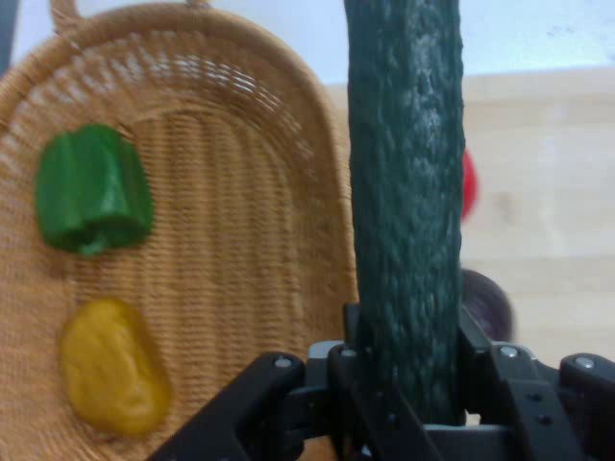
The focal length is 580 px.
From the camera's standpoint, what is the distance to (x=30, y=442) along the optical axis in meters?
0.385

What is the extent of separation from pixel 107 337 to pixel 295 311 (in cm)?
12.4

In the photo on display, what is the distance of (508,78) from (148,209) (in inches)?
11.07

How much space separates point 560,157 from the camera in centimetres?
41.6

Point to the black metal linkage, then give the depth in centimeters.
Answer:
[318,403], 13.2 centimeters

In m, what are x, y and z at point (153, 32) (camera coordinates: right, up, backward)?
(-0.109, 0.139, -0.412)

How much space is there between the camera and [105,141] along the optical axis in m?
0.392

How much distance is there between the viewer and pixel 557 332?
0.390 meters

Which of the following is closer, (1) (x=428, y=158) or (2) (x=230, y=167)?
(1) (x=428, y=158)

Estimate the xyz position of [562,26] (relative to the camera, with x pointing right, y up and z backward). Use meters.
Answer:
(0.190, 0.152, -0.438)

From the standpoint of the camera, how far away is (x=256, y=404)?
0.117m

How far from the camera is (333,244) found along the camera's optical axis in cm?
39.6

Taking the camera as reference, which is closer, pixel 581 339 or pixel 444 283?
pixel 444 283

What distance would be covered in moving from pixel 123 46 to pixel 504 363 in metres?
0.376

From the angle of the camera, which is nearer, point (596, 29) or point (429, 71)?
point (429, 71)

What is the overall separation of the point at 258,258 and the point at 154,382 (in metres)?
0.109

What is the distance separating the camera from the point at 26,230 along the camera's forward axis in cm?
42.6

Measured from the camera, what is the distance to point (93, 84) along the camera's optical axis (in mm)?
434
